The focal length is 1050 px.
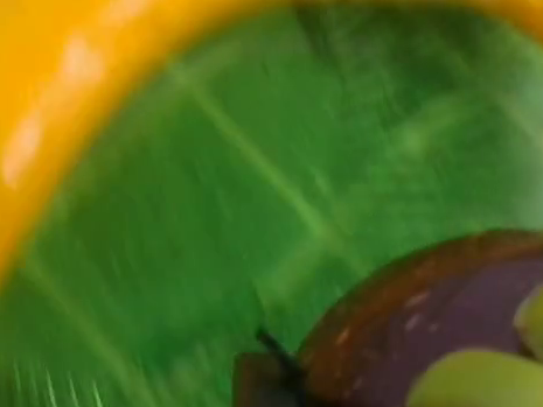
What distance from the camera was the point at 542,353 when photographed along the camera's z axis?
0.099m

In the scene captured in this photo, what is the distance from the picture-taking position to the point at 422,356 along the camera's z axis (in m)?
0.103

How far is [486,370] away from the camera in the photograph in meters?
0.097

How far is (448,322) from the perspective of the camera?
0.104m

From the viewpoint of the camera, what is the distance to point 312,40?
20.3 centimetres

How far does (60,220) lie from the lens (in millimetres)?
184

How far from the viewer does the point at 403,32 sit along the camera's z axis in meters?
0.207
